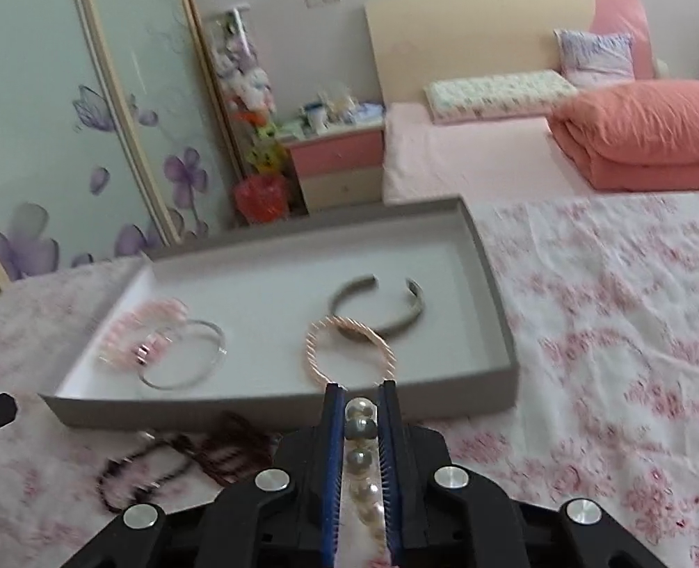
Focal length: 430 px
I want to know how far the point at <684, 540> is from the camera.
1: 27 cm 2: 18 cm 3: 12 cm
3

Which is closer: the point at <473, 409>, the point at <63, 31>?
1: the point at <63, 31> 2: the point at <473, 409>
2

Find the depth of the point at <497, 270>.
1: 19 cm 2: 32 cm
2

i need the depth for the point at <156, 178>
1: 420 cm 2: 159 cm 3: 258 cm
2

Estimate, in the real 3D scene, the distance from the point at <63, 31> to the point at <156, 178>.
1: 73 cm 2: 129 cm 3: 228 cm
1

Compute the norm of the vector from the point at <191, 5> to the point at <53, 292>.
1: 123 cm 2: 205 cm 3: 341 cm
2

